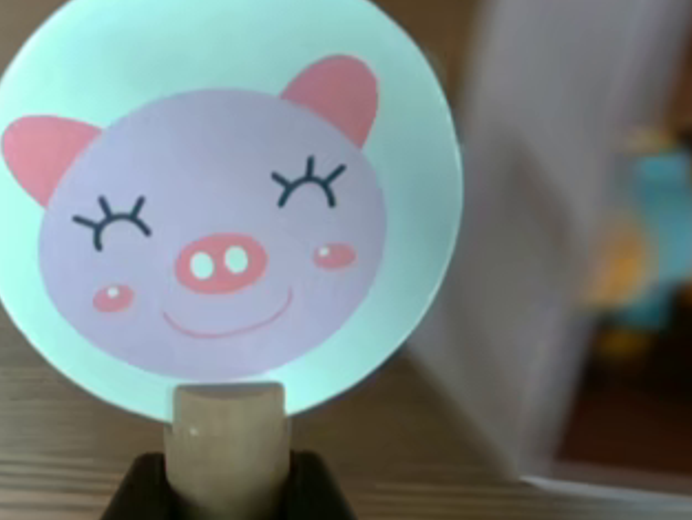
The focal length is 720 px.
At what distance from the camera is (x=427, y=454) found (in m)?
0.286

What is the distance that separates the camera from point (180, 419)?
7.8cm

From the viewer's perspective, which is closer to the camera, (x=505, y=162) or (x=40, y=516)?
(x=505, y=162)

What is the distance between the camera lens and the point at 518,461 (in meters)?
0.182

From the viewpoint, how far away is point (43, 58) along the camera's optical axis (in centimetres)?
6.3

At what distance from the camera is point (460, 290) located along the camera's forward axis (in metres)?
0.230

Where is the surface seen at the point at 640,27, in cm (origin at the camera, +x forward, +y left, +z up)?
(16.3, -6.2, 5.0)

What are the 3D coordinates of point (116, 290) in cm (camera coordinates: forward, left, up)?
(7.2, 2.4, -0.3)

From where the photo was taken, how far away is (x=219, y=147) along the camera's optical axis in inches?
2.70

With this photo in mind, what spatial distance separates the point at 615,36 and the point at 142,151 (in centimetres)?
13.7

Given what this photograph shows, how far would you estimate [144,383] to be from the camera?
7.7cm

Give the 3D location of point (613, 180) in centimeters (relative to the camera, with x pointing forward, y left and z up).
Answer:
(16.9, -5.8, 1.8)

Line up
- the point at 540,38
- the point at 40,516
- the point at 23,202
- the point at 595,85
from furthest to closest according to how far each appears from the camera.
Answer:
the point at 40,516 > the point at 540,38 > the point at 595,85 > the point at 23,202

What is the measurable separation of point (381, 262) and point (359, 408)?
0.675ft

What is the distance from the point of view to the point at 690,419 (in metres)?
0.253

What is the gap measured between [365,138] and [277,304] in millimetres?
20

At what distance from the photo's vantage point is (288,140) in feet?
0.228

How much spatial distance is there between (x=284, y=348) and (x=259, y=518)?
0.82 inches

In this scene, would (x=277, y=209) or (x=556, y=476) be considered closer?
(x=277, y=209)

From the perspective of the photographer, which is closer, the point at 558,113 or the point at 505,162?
the point at 558,113

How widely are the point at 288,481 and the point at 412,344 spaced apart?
0.187 m

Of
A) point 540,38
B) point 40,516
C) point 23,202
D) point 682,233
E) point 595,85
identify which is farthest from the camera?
point 40,516

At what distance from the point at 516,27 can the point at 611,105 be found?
6.8cm
